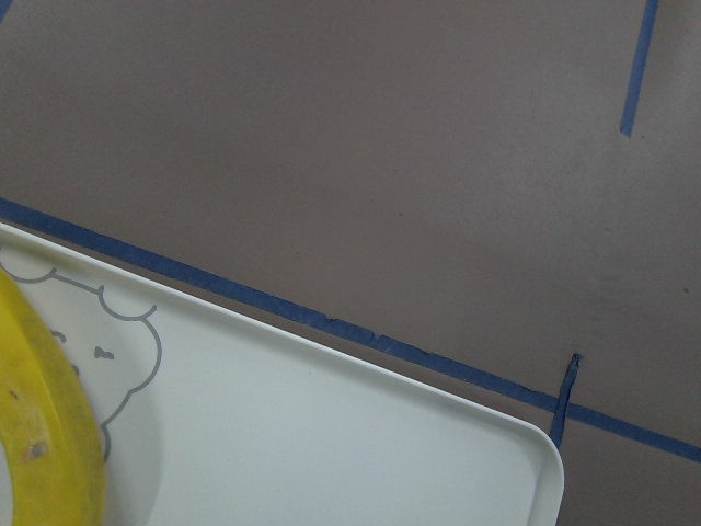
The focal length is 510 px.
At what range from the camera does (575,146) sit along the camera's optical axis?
363mm

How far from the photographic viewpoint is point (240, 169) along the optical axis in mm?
304

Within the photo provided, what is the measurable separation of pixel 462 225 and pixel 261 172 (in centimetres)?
13.3

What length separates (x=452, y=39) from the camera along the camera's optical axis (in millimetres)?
352

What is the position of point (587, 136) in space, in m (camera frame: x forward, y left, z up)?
(0.367, -0.171, 0.093)

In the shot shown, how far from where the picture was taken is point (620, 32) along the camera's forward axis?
15.29 inches

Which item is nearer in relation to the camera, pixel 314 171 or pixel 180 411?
pixel 180 411

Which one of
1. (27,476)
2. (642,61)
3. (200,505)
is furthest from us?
(642,61)

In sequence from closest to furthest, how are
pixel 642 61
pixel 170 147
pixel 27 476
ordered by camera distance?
pixel 27 476, pixel 170 147, pixel 642 61

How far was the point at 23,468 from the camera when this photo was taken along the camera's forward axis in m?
0.232

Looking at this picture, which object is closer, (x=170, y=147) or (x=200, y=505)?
(x=200, y=505)

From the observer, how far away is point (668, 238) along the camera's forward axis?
1.221 feet

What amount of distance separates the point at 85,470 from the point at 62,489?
0.039 feet

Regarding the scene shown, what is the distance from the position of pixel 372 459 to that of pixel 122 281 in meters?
0.173

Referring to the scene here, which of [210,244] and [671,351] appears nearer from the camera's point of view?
[210,244]

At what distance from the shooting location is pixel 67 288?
0.271 m

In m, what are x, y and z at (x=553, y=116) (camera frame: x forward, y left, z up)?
(0.363, -0.144, 0.106)

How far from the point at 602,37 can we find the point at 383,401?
12.43 inches

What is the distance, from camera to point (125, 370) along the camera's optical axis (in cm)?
27.3

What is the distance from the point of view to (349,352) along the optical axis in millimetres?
305

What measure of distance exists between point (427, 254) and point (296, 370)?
0.360ft

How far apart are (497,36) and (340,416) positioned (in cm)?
28.1

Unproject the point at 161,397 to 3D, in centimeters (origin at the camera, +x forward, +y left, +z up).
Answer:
(27.5, 10.2, -7.1)
